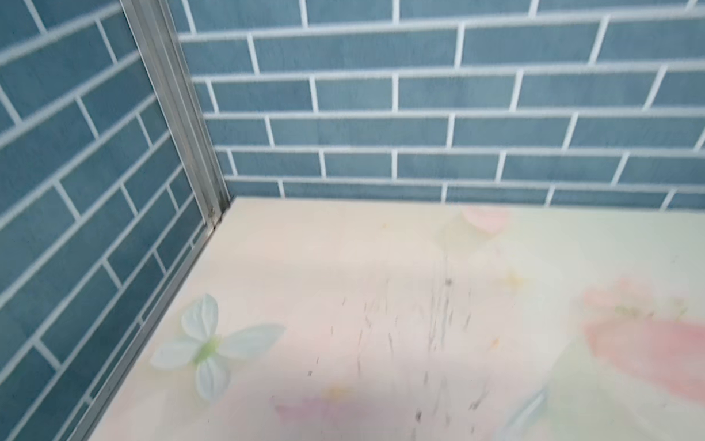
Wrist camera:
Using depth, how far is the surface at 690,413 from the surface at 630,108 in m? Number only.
0.271
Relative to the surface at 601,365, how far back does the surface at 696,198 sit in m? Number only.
0.153
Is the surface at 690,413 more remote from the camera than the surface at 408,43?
No.
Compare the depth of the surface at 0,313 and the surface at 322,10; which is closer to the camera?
surface at 0,313
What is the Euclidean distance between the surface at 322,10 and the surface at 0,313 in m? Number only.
0.368
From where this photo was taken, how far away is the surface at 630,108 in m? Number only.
0.408
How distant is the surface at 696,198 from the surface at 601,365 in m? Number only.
0.276
